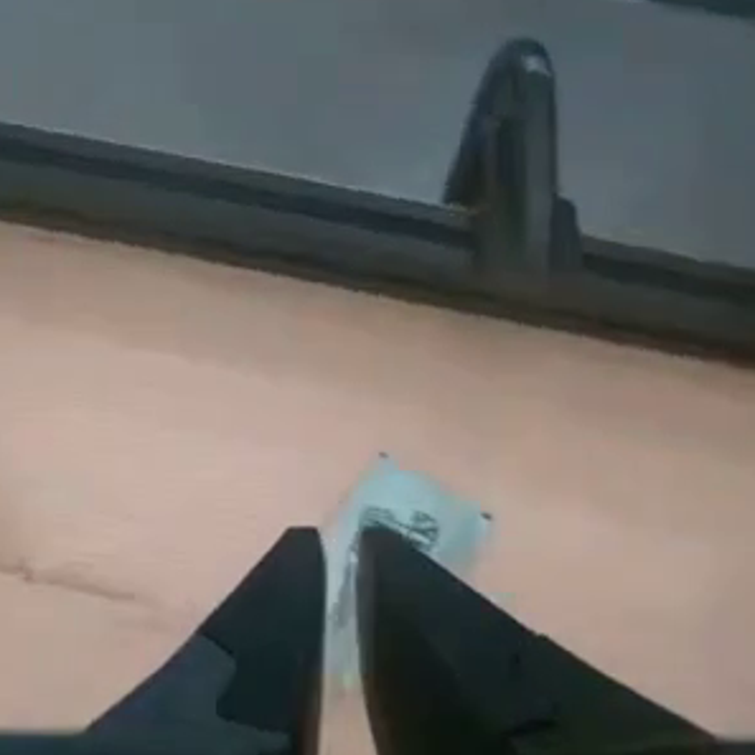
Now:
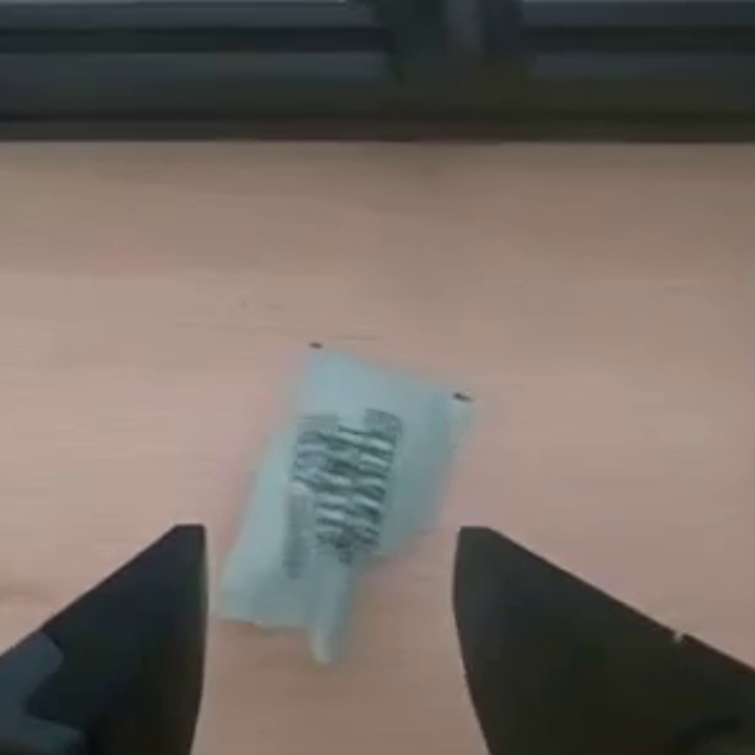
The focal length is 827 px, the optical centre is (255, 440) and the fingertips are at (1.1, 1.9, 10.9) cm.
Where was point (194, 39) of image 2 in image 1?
[330, 212]
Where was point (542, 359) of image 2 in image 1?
[553, 498]
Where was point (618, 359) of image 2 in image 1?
[611, 510]
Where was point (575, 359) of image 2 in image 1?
[578, 503]
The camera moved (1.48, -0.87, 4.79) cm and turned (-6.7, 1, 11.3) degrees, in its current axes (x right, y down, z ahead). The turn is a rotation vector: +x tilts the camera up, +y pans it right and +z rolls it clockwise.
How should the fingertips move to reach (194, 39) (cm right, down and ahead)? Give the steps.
In image 1: (330, 212)
Lens distortion: small
Corrected for the turn = (330, 212) rotated by (6.7, -1, -11.3) degrees = (261, 95)
Shift in x = 261 − 194 = 67 px
Pixels from centre = 261 − 255 = 6 px
Depth = (focal length × move right − pixels from centre × move ahead) ÷ shift = (827 × 1.48 − 6 × 4.79) ÷ 67 = (1223.96 − 28.74) ÷ 67 = 1195.22 ÷ 67 = 17.8 cm
Right of the camera = (x − centre x) × depth ÷ focal length = (194 − 255) × 17.8 ÷ 827 = -1.3 cm
Down from the camera = (y − centre y) × depth ÷ focal length = (39 − 440) × 17.8 ÷ 827 = -8.6 cm
Offset = (right, down, depth) − fingertips = (-1.3, -8.6, 17.8) − (1.1, 1.9, 10.9) = (-2.4, -10.5, 6.9) cm
Between the fingers? no
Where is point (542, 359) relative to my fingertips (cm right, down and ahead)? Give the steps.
In image 1: (553, 498)
Lens distortion: small
Corrected for the turn = (553, 498) rotated by (6.7, -1, -11.3) degrees = (534, 344)
Shift in y = 344 − 359 = -15 px
Pixels from centre = 344 − 440 = -96 px
Depth = (focal length × move down − pixels from centre × move ahead) ÷ shift = (827 × (-0.87) − (-96) × 4.79) ÷ (-15) = (-719.49 − (-459.84)) ÷ (-15) = -259.65 ÷ (-15) = 17.3 cm
Right of the camera = (x − centre x) × depth ÷ focal length = (542 − 255) × 17.3 ÷ 827 = 6.0 cm
Down from the camera = (y − centre y) × depth ÷ focal length = (359 − 440) × 17.3 ÷ 827 = -1.7 cm
Offset = (right, down, depth) − fingertips = (6.0, -1.7, 17.3) − (1.1, 1.9, 10.9) = (4.9, -3.6, 6.4) cm
Between the fingers? no
